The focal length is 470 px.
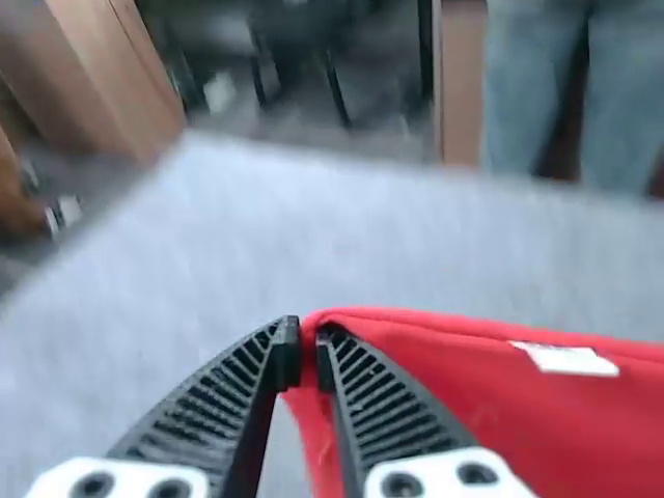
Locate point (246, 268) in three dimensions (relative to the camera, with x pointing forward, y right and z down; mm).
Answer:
(373, -59, 19)

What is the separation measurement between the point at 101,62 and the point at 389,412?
1802 mm

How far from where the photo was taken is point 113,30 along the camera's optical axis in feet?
5.319

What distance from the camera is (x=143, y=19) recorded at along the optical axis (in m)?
1.845

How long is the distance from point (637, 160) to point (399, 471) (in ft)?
2.880

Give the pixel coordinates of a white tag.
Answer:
(565,359)

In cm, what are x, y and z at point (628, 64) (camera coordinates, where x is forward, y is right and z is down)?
(67.8, 44.2, -25.9)

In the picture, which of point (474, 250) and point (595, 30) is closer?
point (474, 250)

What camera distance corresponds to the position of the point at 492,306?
1.016ft

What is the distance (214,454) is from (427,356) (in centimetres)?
7.5

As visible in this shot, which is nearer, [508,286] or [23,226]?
[508,286]

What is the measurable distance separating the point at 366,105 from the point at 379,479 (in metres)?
1.711

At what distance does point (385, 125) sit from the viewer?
1590 mm

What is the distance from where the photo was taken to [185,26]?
1.920 m

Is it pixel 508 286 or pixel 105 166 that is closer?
pixel 508 286

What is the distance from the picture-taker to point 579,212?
350 millimetres

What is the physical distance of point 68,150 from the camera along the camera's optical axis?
1943 millimetres

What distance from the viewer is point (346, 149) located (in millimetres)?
1538
